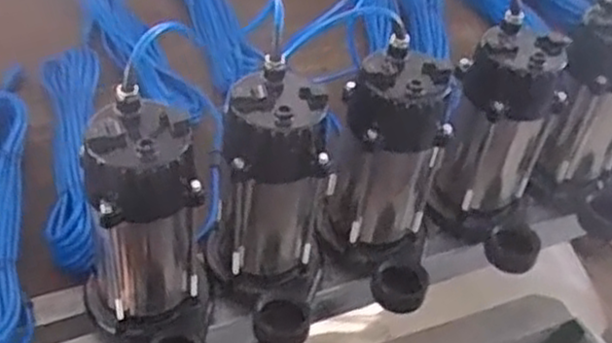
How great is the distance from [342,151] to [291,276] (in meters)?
0.138

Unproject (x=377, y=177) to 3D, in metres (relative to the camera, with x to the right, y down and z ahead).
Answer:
(0.072, 0.006, 0.758)

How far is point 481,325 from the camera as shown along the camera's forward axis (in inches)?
30.43

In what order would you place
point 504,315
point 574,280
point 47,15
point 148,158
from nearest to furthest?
point 148,158 < point 504,315 < point 47,15 < point 574,280

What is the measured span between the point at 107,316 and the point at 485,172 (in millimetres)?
422

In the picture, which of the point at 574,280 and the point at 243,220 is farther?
the point at 574,280

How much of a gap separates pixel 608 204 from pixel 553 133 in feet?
0.372

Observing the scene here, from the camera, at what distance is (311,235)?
747 mm

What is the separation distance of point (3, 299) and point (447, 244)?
0.478 meters

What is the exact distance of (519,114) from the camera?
0.751m

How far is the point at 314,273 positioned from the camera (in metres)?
0.768

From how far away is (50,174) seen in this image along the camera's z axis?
86.0cm

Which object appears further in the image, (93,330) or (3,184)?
(3,184)

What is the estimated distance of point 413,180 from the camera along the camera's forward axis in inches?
30.12

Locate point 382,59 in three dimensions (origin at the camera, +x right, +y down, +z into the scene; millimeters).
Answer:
(71, -103, 684)

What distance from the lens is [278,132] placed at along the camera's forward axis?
0.617 meters

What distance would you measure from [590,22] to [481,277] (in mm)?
820

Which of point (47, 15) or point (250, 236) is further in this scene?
point (47, 15)

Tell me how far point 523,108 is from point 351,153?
0.177 meters

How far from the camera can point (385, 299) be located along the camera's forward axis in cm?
78.7

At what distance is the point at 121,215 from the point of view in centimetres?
59.4

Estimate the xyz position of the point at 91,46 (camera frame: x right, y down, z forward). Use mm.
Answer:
(-299, -175, 1019)

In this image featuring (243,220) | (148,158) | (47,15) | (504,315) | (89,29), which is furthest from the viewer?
(47,15)
